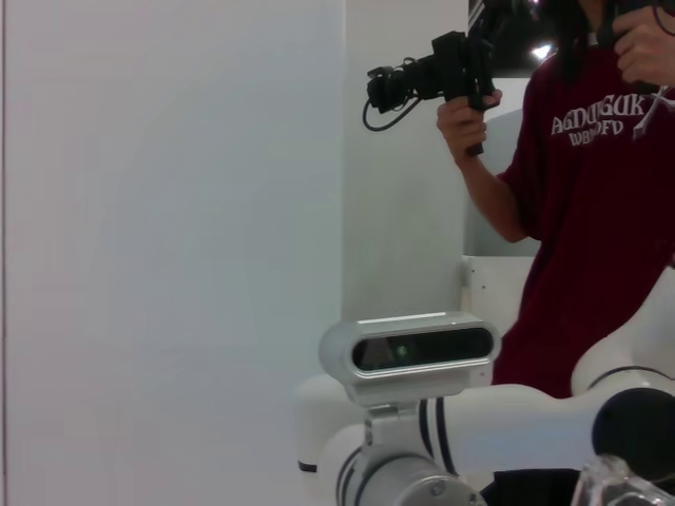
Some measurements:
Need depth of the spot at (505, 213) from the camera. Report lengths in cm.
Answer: Around 112.1 cm.
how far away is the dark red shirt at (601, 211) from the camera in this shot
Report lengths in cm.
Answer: Around 99.0 cm.
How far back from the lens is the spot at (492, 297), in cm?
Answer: Around 181.4 cm.
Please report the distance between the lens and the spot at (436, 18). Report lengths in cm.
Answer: Around 196.6 cm.
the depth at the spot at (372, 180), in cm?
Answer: Around 194.9 cm.
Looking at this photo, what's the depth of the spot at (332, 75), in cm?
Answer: Around 79.3 cm.
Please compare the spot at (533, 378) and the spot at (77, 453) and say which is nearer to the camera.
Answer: The spot at (77, 453).
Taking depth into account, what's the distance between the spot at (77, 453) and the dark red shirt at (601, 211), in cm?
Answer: Around 80.4 cm.
